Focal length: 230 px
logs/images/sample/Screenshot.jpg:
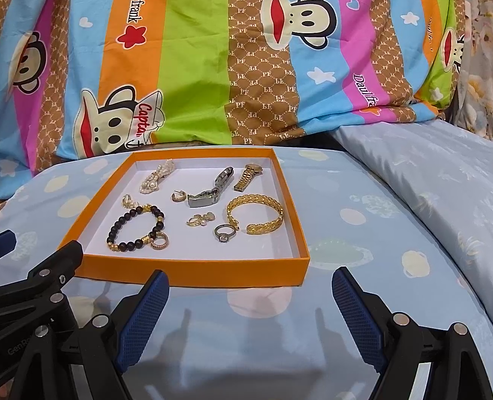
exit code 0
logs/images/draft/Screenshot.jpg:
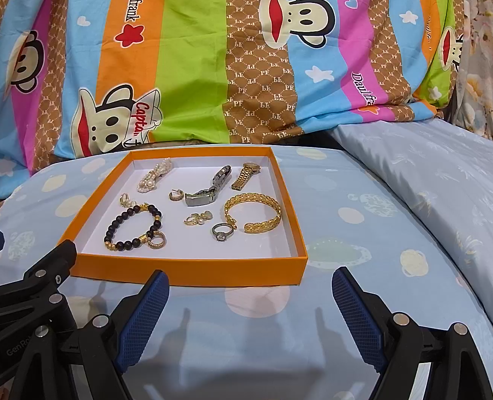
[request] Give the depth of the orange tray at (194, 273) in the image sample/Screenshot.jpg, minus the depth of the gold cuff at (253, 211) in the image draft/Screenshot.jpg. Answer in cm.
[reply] -9.0
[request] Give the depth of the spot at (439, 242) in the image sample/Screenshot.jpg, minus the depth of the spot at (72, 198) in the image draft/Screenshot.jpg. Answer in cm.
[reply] -6.5
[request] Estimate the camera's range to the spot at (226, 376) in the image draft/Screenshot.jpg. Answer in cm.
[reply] 11.0
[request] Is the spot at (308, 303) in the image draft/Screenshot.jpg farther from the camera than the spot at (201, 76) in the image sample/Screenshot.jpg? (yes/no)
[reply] no
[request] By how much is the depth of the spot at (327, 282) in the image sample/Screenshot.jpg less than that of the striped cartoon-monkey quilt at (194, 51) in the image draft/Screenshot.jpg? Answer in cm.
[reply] 23.8
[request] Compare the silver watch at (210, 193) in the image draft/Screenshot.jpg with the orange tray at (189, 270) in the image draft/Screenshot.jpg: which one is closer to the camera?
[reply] orange tray
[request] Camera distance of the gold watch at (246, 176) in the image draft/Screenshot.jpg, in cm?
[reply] 29.8
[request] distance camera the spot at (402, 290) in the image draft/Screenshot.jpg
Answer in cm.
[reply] 15.6
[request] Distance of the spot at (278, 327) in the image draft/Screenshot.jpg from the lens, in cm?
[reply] 14.1
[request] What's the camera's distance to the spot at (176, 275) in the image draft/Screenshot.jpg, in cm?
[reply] 15.6
